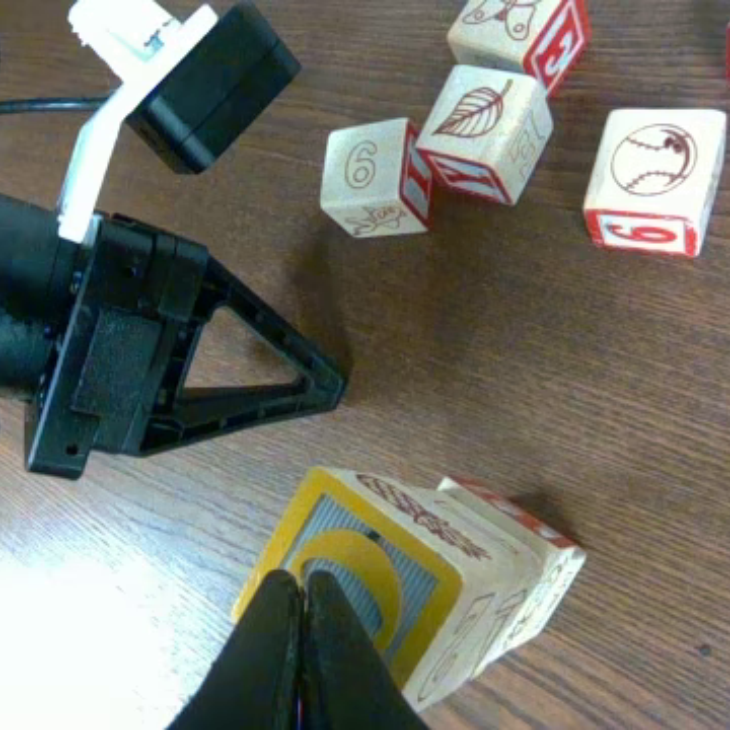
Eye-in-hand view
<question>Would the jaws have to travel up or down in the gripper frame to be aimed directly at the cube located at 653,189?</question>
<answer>Up</answer>
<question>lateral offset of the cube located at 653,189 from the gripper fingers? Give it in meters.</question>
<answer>Right 0.096 m</answer>
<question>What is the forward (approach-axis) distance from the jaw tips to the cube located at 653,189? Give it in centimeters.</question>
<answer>11.0 cm</answer>
